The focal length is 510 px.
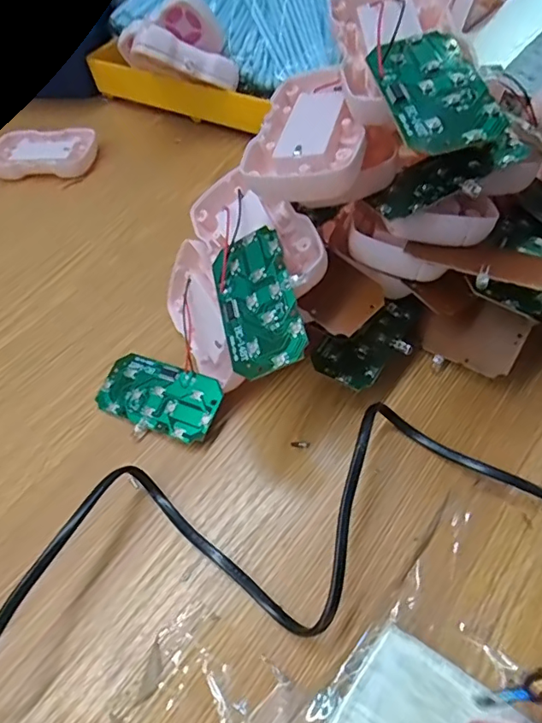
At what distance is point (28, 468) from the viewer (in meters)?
0.272

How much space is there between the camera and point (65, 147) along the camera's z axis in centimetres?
44.2

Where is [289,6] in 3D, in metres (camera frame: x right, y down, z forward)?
(0.016, -0.313, 0.450)

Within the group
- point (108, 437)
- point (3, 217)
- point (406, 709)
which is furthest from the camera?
point (3, 217)

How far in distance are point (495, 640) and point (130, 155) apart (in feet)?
1.435

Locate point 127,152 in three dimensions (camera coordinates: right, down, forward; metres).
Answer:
(-0.127, -0.185, 0.453)

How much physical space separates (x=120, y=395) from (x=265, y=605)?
0.454ft

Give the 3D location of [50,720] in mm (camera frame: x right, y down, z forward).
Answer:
(-87, 142, 202)

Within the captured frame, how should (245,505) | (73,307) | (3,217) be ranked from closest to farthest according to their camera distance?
(245,505)
(73,307)
(3,217)

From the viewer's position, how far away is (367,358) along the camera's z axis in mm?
277

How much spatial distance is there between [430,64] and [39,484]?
26.9 centimetres

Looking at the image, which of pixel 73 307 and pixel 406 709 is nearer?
pixel 406 709

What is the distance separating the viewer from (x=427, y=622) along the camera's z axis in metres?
0.211

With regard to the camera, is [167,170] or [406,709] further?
[167,170]

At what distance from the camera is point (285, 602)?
22.1 centimetres

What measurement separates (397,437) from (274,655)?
0.118 meters

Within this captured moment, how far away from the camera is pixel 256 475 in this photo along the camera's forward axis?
10.24 inches

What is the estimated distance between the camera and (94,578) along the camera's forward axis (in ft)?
0.766

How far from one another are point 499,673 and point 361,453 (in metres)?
0.099

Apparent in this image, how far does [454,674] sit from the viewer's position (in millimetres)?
198

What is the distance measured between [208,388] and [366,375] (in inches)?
3.35

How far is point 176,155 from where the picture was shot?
1.442 feet

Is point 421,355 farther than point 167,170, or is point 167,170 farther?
point 167,170
